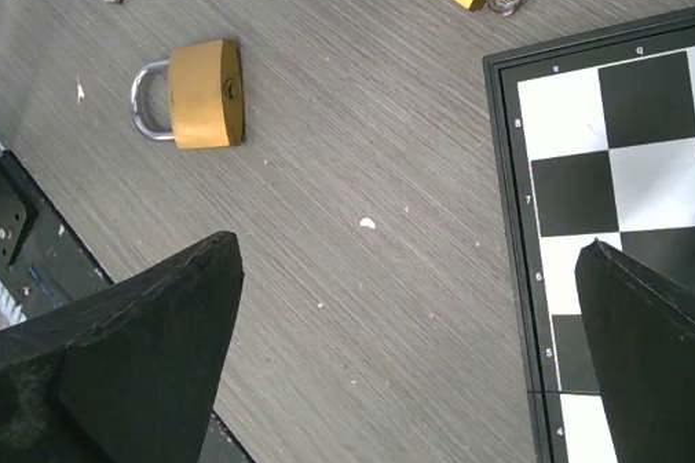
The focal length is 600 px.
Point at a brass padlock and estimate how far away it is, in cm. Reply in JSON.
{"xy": [204, 76], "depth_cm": 36.9}
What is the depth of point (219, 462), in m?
0.41
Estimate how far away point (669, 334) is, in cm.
9.5
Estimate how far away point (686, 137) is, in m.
0.24
